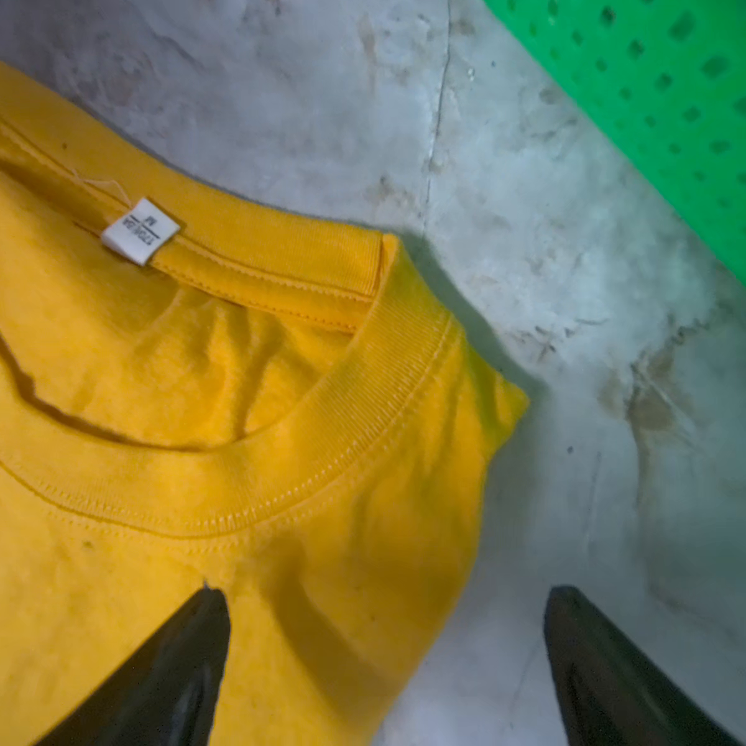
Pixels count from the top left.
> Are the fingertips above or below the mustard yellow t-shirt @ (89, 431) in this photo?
below
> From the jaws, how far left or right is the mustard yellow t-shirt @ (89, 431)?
left: 8.5 cm
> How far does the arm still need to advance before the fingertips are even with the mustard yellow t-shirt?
3.4 cm
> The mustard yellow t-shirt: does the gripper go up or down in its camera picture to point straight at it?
up
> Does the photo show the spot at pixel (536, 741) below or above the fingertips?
below
